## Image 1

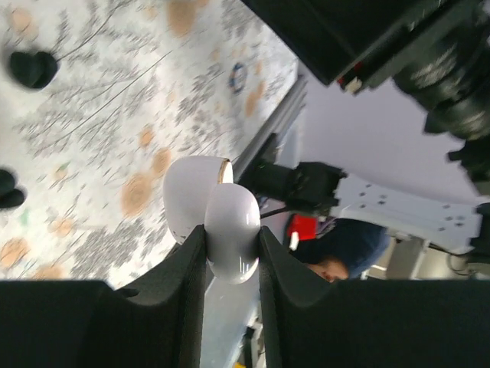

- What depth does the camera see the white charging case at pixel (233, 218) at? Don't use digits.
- thirteen centimetres
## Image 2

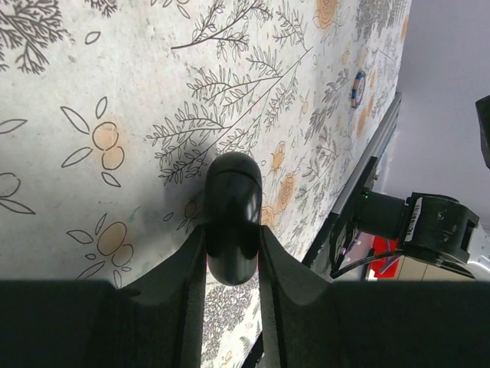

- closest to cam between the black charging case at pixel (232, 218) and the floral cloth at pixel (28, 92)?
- the floral cloth
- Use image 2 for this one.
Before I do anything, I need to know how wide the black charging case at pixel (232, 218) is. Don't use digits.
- two centimetres
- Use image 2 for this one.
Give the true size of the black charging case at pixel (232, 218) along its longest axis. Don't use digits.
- six centimetres
